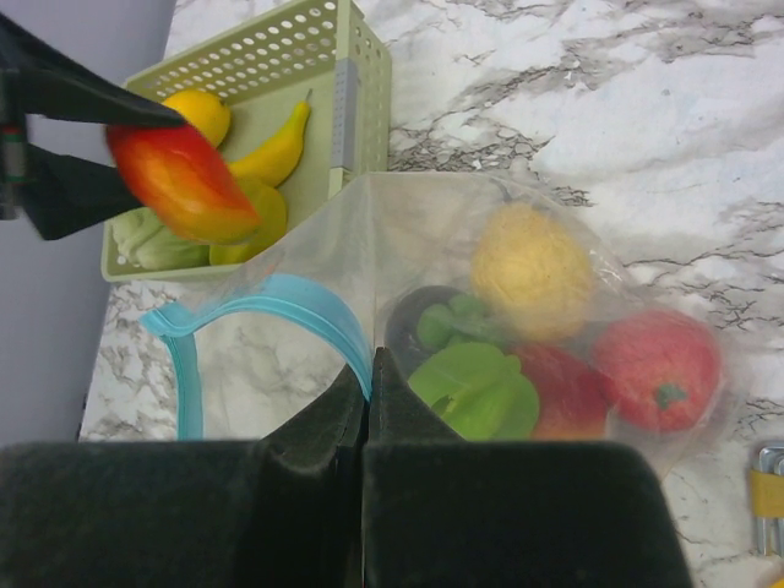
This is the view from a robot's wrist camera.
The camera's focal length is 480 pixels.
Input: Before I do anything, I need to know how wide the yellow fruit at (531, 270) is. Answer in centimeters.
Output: 9.3 cm, roughly.
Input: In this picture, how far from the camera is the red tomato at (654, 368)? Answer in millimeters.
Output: Looks like 254 mm.
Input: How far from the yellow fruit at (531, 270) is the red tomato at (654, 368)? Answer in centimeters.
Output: Roughly 9.2 cm in a straight line.
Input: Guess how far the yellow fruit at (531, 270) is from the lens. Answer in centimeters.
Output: I'd estimate 30.7 cm.
